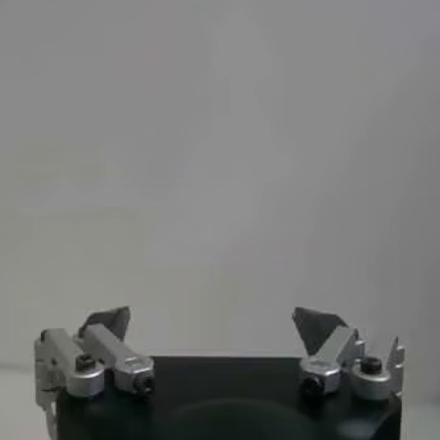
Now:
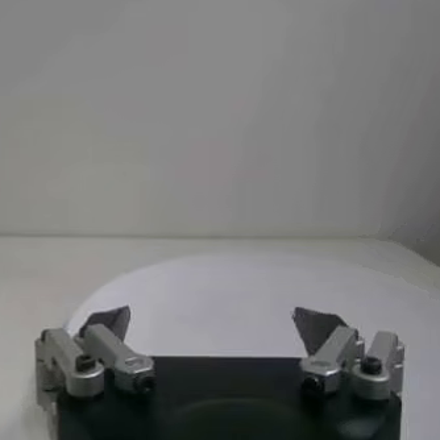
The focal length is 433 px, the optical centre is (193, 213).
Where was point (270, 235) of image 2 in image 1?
hidden
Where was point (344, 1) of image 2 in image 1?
[387, 132]
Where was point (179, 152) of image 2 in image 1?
[190, 291]
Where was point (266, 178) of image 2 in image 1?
[292, 327]
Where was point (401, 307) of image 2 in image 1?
out of view
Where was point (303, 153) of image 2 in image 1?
[337, 300]
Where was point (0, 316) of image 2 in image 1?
out of view
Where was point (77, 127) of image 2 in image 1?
[76, 257]
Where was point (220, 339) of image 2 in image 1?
out of view
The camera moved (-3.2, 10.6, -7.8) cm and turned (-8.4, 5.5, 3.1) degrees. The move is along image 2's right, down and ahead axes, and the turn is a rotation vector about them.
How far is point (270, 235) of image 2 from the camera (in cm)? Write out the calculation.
Match in image 1: hidden, so can't triangulate
Depth by eye: about 65.5 cm
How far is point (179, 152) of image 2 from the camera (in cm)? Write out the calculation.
Match in image 1: (190, 291)
Lens distortion: small
With the camera's turn undone = (190, 291) rotated by (8.4, -5.5, -3.1) degrees = (151, 228)
Disparity in y = 228 - 152 = 76 px
Pixels from centre = 228 - 213 = 15 px
Depth = (focal length * move down - pixels from centre * move ahead) / disparity = (433 * 10.6 - 15 * (-7.8)) / 76 = (4589.8 - (-117)) / 76 = 4706.8 / 76 = 61.9 cm
